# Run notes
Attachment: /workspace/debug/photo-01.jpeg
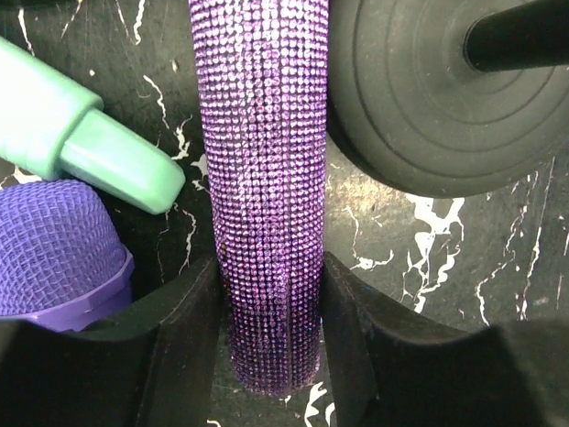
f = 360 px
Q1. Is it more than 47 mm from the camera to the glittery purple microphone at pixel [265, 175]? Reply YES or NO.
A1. YES

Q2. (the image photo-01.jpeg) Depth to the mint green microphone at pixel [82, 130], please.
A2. 103 mm

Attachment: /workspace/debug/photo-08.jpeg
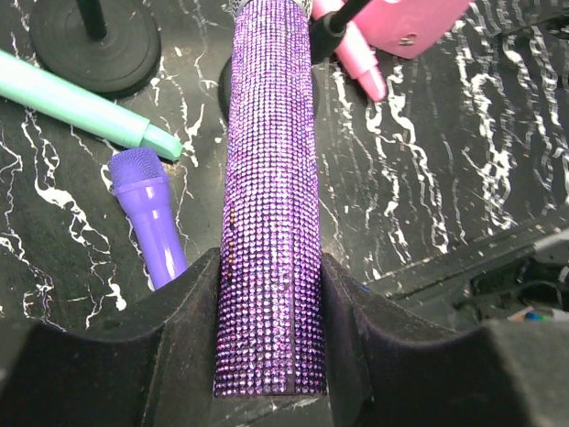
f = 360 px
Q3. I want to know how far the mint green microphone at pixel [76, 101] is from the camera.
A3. 295 mm

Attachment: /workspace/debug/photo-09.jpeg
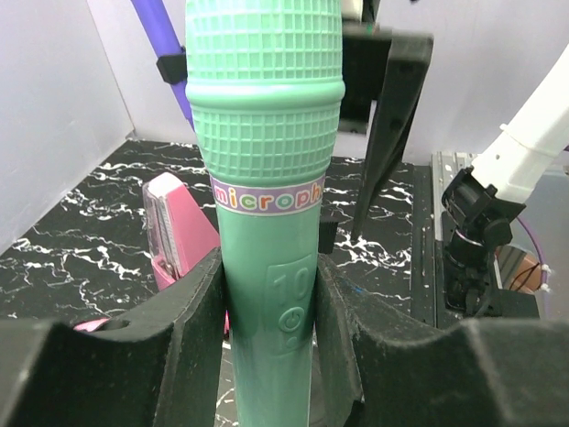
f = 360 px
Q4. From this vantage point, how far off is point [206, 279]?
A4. 106 mm

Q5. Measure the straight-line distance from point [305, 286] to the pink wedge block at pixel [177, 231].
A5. 343 mm

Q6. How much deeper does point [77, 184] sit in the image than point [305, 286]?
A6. 662 mm

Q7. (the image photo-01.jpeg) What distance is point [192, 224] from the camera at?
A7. 143 mm

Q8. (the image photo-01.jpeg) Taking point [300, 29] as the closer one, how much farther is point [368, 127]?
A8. 35 mm

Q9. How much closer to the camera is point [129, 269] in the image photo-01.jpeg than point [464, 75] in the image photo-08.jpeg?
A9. 362 mm

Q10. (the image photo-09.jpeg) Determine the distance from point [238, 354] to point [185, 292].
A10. 51 mm

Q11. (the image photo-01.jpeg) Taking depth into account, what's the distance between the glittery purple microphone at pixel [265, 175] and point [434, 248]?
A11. 96 mm

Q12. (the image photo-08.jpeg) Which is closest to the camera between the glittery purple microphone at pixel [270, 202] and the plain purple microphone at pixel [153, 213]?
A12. the glittery purple microphone

